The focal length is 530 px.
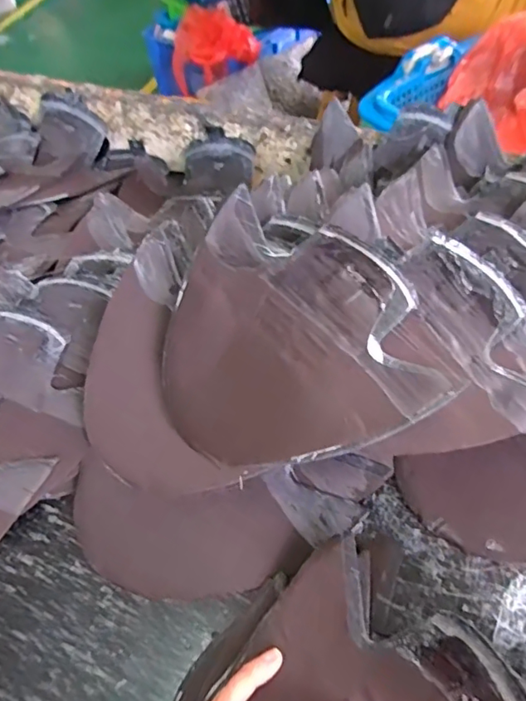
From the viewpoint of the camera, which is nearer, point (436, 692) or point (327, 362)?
point (436, 692)

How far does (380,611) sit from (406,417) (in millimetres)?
117

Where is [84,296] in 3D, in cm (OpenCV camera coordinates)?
(-14.5, -4.4, 42.9)

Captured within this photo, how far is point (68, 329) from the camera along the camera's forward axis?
0.417 meters

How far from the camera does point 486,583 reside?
324mm

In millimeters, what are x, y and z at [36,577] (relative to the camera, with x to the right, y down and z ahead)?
(-147, 148, 345)

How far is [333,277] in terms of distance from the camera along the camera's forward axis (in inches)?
14.04

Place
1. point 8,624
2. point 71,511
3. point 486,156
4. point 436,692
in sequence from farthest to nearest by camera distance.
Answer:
point 486,156 → point 71,511 → point 8,624 → point 436,692

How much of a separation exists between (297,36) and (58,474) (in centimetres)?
185.0

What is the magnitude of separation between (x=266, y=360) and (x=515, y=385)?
6.28 inches

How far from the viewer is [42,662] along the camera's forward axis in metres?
0.317

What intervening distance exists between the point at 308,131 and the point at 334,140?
3.1 centimetres

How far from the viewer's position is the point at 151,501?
353 millimetres

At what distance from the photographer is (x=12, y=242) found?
49.1cm

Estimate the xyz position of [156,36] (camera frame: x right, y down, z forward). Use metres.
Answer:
(-0.352, -1.039, 1.751)

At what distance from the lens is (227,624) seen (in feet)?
1.053

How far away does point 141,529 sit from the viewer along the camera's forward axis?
350mm

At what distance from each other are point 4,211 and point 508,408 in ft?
1.574

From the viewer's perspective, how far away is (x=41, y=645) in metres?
0.322

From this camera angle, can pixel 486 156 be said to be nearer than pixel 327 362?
No

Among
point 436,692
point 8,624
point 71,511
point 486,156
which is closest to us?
point 436,692

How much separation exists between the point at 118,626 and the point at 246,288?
227 millimetres

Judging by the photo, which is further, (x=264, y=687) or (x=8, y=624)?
(x=8, y=624)
